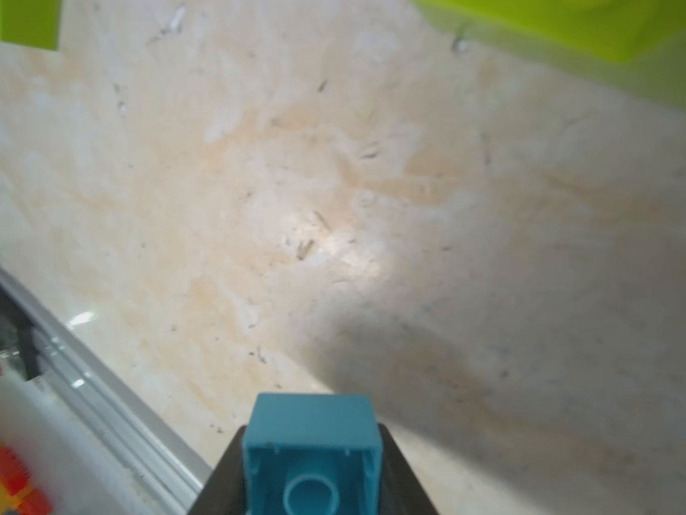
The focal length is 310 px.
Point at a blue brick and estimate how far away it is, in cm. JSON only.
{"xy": [312, 440], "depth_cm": 7.0}
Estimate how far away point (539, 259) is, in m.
0.066
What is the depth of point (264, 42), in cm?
8.2
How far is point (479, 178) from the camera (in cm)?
6.7
